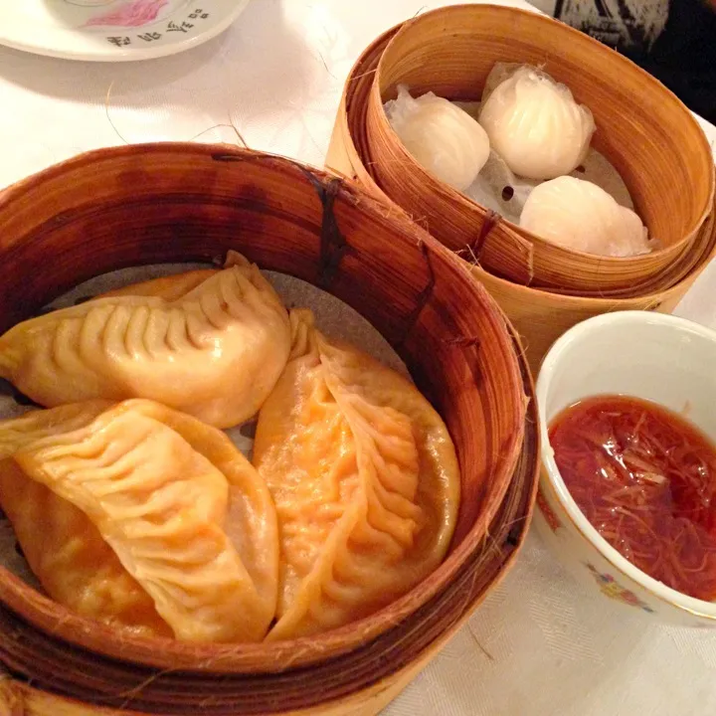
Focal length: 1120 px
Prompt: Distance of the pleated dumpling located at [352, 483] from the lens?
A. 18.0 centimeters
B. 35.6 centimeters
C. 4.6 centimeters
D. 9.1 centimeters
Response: B

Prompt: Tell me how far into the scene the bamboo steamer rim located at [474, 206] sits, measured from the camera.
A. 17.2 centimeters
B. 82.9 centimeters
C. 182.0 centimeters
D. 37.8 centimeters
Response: D

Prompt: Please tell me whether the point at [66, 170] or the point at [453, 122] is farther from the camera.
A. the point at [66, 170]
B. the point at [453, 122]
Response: B

